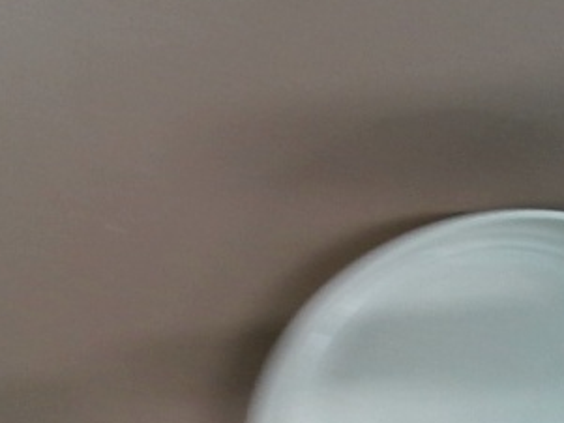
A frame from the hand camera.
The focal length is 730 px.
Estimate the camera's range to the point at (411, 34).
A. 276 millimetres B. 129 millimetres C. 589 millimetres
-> A. 276 millimetres
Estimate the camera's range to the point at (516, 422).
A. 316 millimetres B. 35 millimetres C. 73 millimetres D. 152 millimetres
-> A. 316 millimetres
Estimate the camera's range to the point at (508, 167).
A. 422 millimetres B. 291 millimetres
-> B. 291 millimetres
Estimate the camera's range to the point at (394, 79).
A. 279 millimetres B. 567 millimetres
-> A. 279 millimetres
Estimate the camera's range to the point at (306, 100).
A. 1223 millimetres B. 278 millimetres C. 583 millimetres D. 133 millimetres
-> B. 278 millimetres
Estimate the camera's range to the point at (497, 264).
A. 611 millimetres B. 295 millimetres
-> B. 295 millimetres
